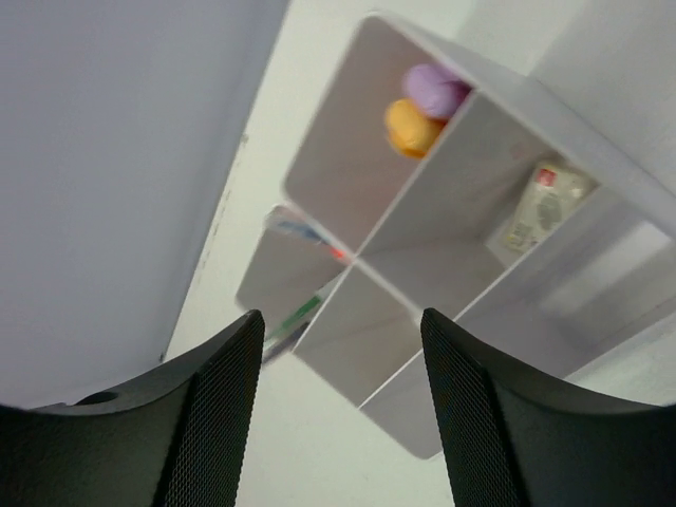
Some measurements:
Input: Which way should the camera turn, left or right, for the red label at (545, 179) to still be visible after whatever is at the centre of the current view has left the frame?
1) right
2) left
Output: 1
Input: To drag a selection box from the center of the red label at (545, 179) to the center of the lilac highlighter at (433, 87) in top-origin pixel coordinates, would the y displacement be negative or positive?
1) negative
2) positive
Output: 1
Input: Measuring each object's horizontal distance from the right edge of the image, which is closer, the red label at (545, 179) or the lilac highlighter at (433, 87)?
1) the red label
2) the lilac highlighter
Output: 1
